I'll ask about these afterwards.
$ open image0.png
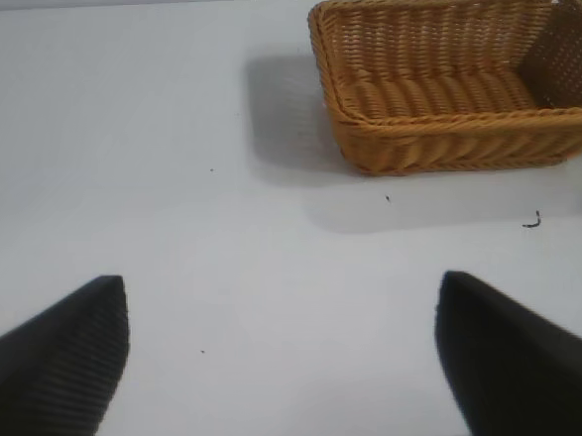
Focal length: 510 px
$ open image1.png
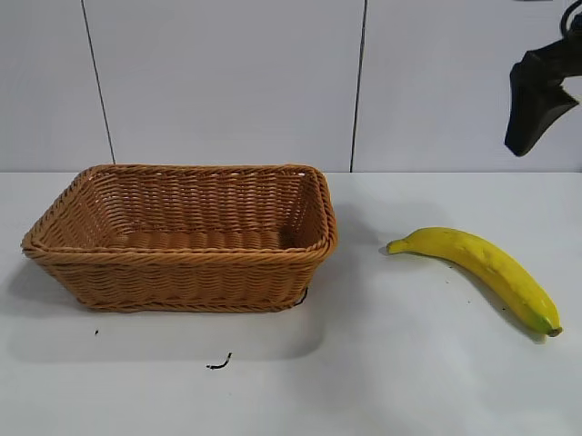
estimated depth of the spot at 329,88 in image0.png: 0.385 meters
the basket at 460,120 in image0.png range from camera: 0.363 meters
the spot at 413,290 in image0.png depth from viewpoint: 0.379 meters
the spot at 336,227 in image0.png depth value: 0.409 meters
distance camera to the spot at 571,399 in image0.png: 0.073 meters
